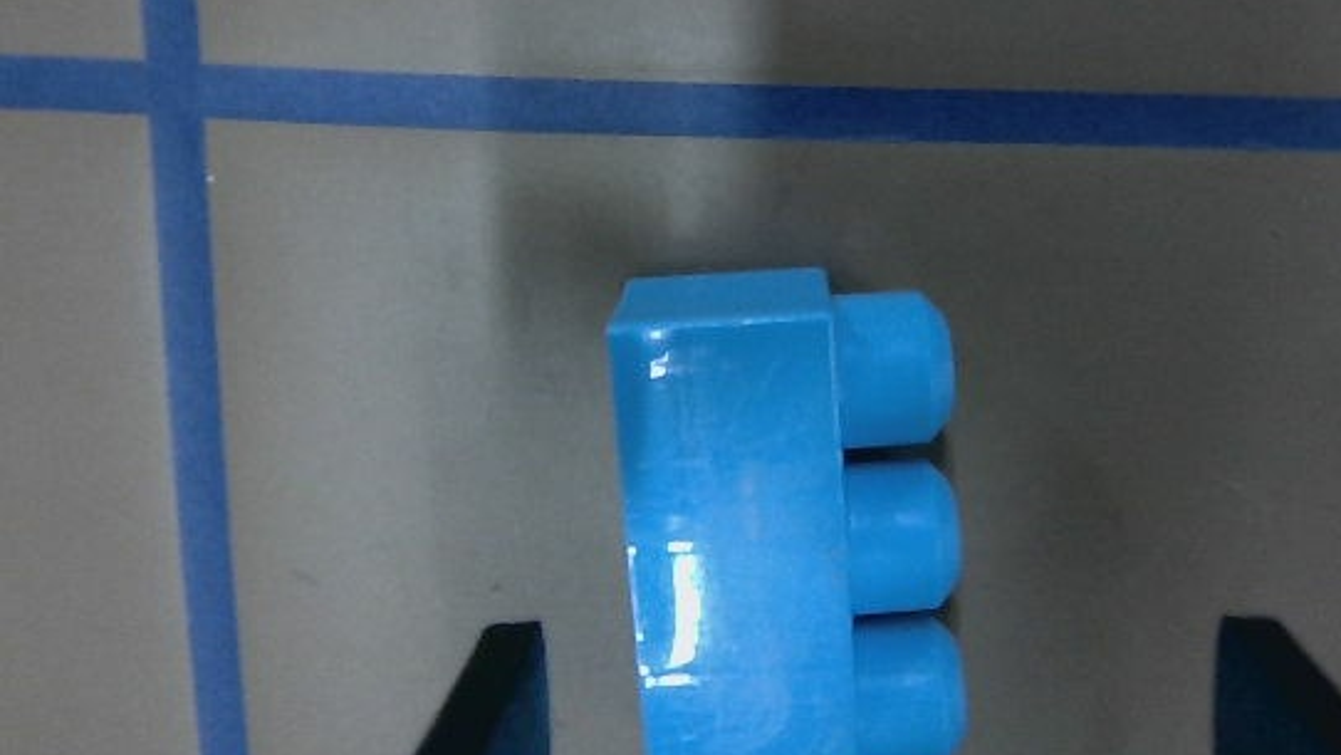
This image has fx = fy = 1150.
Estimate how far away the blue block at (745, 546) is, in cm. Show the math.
Real size ~ 5.6 cm
Endpoints: (630, 553), (958, 535)
Size in pixels = sqrt((958 - 630)**2 + (553 - 535)**2) = 328 px
Depth = focal length * real size / size in pixels = 1150 * 5.6 / 328 = 19.6 cm
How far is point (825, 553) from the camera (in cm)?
19.2
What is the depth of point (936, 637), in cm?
20.8
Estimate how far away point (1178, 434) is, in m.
0.22
